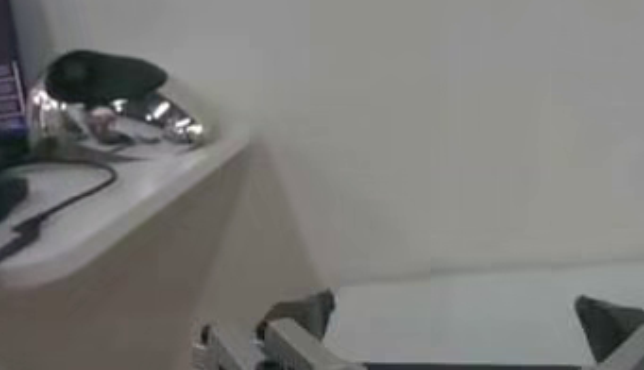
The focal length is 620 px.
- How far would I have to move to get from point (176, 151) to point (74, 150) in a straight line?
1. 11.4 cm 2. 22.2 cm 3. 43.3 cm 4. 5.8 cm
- 1
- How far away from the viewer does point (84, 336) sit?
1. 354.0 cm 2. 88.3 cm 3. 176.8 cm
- 2
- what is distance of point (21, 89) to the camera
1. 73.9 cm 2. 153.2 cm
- 1
